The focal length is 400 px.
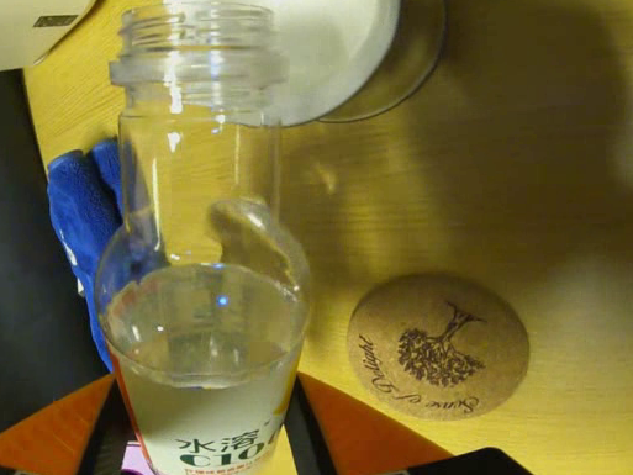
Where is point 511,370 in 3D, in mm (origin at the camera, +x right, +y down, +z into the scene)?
(89, 64, 149)

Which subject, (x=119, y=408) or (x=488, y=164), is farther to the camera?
(x=488, y=164)

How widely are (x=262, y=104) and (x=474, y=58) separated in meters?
0.089

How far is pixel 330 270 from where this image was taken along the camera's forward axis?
0.190 m

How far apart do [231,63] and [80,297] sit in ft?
1.438

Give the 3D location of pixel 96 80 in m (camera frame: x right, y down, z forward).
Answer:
(-0.157, -0.135, 0.239)

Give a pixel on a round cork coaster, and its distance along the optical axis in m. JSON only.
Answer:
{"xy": [437, 347], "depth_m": 0.167}

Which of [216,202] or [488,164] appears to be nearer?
[216,202]

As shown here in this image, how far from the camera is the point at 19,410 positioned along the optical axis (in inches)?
12.73

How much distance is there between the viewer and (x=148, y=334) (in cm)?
8.3

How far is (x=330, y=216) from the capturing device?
18.0 cm

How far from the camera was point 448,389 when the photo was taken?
169 mm

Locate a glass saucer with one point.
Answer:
(421, 47)

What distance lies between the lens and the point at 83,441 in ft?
0.267

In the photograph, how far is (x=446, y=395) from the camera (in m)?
0.171

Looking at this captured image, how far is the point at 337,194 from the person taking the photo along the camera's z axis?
0.173 metres

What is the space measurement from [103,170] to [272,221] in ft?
0.632

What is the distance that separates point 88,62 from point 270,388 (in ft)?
0.955

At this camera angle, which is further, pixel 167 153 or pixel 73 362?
pixel 73 362
